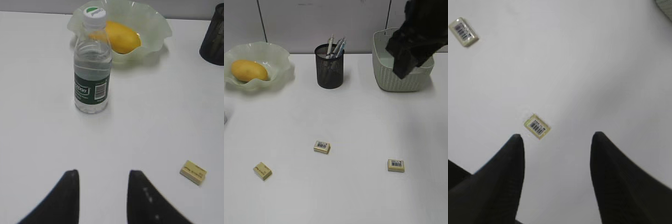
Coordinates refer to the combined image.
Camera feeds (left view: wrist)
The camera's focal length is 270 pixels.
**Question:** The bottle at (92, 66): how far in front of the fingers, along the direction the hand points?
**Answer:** 12 inches

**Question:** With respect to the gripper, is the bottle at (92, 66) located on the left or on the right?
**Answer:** left

